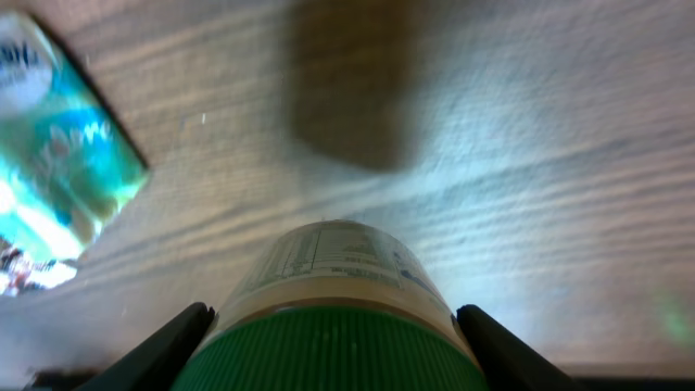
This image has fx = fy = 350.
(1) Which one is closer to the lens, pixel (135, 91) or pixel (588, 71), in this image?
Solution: pixel (588, 71)
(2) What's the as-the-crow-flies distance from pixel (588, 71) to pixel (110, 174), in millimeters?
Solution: 180
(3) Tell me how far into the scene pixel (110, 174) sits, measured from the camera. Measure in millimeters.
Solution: 145
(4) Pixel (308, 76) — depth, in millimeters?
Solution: 124
